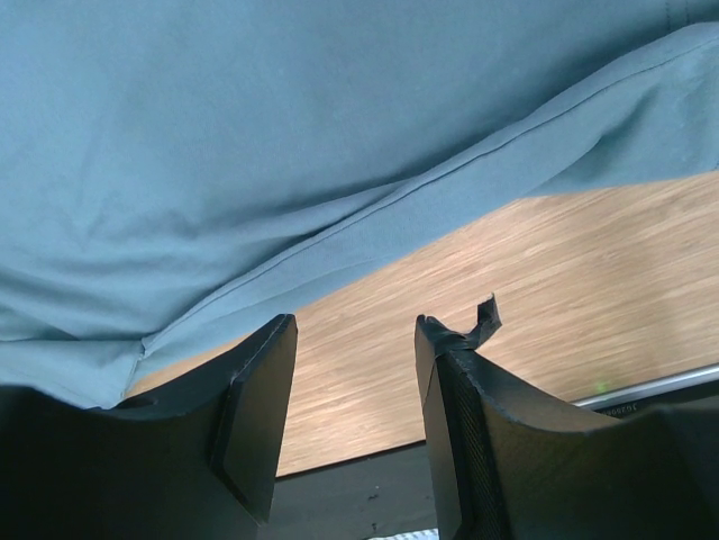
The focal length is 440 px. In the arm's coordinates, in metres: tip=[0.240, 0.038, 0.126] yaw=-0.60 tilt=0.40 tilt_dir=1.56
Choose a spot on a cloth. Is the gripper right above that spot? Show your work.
Cloth: at (216, 162)
Going straight down, the gripper lands at: (399, 207)
Gap right in the image: about -0.111 m
Gap up in the image: about 0.013 m
Image right, in the arm's axes = (cos(yaw), sin(yaw)) = (cos(-0.60), sin(-0.60)) = (0.825, -0.565)
Image up, in the arm's axes = (-sin(yaw), cos(yaw)) = (0.565, 0.825)
Move = gap right * image right + gap up * image up = -0.111 * (0.825, -0.565) + 0.013 * (0.565, 0.825) = (-0.084, 0.073) m
Goal = tip + move = (0.240, 0.038) + (-0.084, 0.073) = (0.156, 0.111) m
Distance to move = sqrt((-0.084)^2 + 0.073^2) = 0.111 m
Lined up (within 0.02 m)? 0.111 >= 0.02, so no
